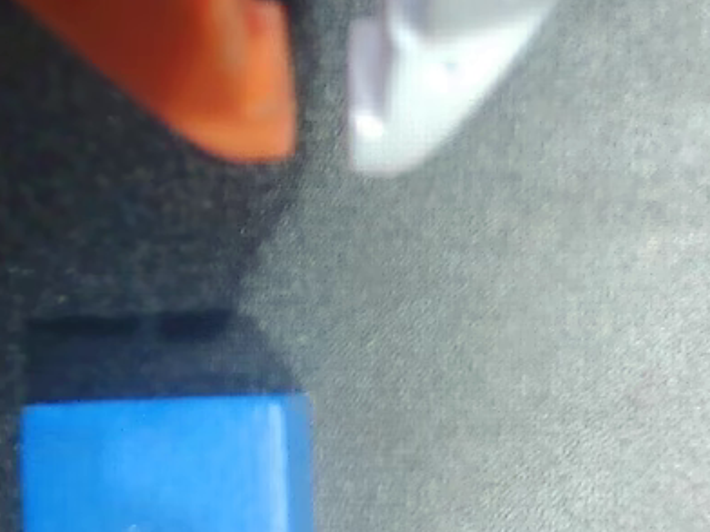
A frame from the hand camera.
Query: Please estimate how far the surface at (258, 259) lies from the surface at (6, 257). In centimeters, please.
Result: 2.6 centimeters
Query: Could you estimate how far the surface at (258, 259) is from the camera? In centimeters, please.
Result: 12.0 centimeters
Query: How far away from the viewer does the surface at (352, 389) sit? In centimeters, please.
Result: 11.9 centimeters
